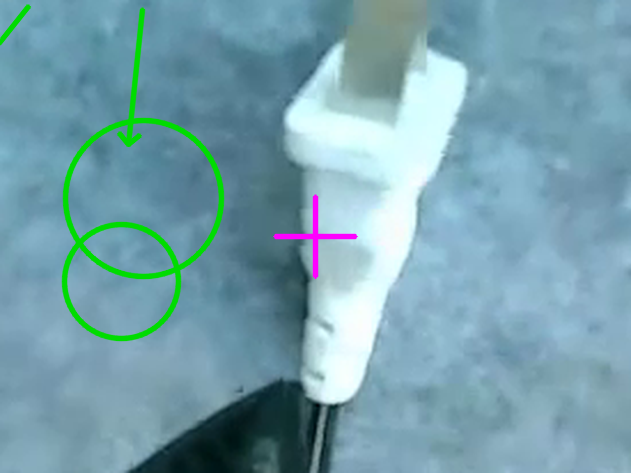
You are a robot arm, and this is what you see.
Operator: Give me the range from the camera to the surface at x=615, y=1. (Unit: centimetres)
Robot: 11 cm.
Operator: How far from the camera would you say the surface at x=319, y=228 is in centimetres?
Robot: 11 cm.
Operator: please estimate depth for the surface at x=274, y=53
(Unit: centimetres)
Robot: 11 cm.
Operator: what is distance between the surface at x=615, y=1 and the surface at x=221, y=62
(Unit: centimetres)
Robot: 4 cm.
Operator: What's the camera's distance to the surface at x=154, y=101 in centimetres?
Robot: 12 cm.
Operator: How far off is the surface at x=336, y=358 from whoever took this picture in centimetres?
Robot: 12 cm.
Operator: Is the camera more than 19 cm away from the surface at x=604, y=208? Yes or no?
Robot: No.
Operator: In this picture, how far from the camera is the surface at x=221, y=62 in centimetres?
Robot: 11 cm.
